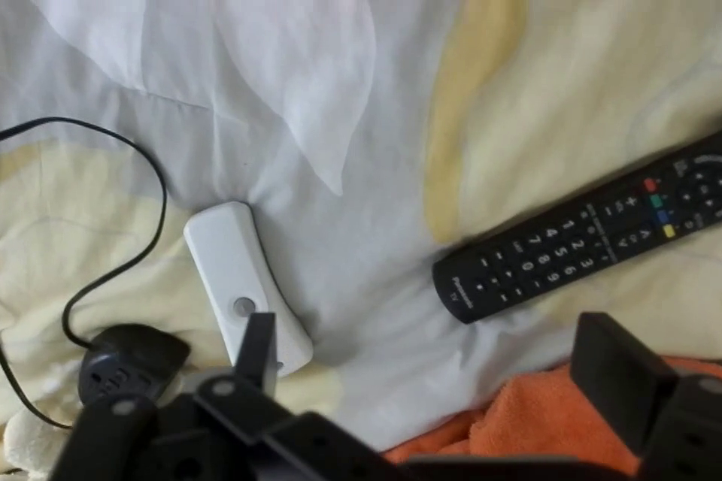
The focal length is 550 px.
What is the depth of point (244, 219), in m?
0.37
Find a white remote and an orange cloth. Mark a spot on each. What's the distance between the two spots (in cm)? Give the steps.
White remote: at (220, 228), depth ~ 37.3 cm
Orange cloth: at (541, 419), depth ~ 35.7 cm
Offset in the image plane ~ 24.5 cm
Depth offset = 37.3 - 35.7 = 1.6 cm
Straight-line distance = sqrt(offset in the image plane**2 + depth offset**2) = sqrt(24.5**2 + 1.6**2) = 24.6 cm
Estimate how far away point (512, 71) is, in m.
0.31
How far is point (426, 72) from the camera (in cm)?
32.0
